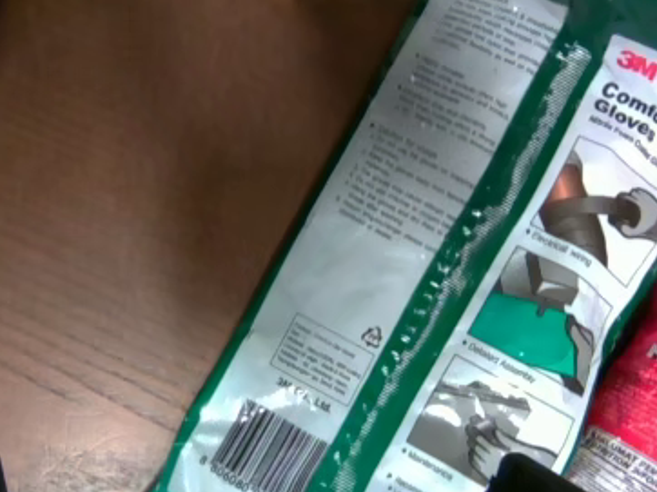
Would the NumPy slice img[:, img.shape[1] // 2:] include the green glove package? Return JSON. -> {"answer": "yes"}
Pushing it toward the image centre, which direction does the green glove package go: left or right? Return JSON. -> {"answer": "left"}
